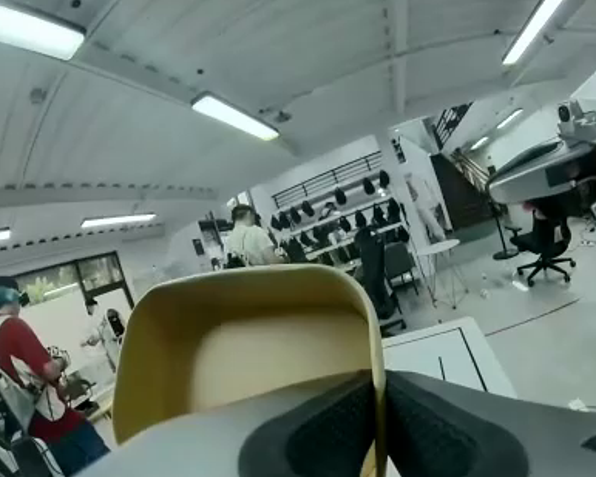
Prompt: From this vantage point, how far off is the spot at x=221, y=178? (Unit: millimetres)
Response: I'd estimate 4515 millimetres.

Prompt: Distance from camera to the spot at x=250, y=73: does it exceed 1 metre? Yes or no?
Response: yes

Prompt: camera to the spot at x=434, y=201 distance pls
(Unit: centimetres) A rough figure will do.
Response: It's about 479 centimetres away.

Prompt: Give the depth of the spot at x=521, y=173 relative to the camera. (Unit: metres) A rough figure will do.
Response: Approximately 0.15 metres.

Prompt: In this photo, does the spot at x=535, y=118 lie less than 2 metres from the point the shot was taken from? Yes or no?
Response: no

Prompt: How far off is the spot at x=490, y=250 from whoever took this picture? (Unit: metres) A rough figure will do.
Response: Somewhere near 3.06 metres.

